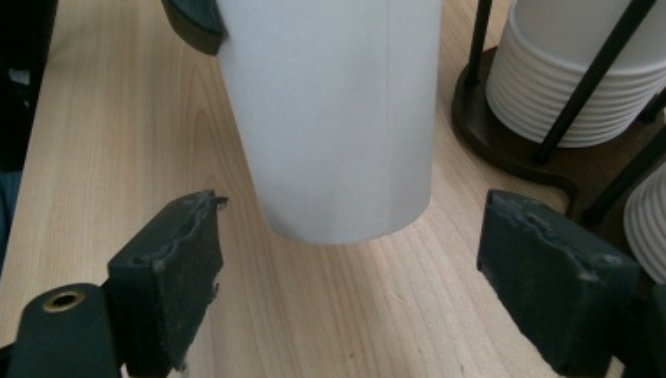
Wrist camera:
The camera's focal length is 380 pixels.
<question>Which is the closer of the two, the spot at pixel column 427, row 9 or the spot at pixel column 422, row 331?</question>
<answer>Pretty sure it's the spot at pixel column 427, row 9.</answer>
<question>If you measured straight from the spot at pixel column 427, row 9 to the spot at pixel column 426, row 373 with a ruler, what would you get?</question>
<answer>About 0.142 m, straight-line.</answer>
<question>How far away from the viewer does the spot at pixel column 426, row 373 sit?</question>
<answer>0.163 m.</answer>
<question>What distance is the spot at pixel column 194, row 215 from the camera at?</question>
<answer>The spot at pixel column 194, row 215 sits about 0.083 m away.</answer>
<question>How far is the spot at pixel column 88, row 36 from me, looking through this camera?</question>
<answer>0.327 m, roughly.</answer>
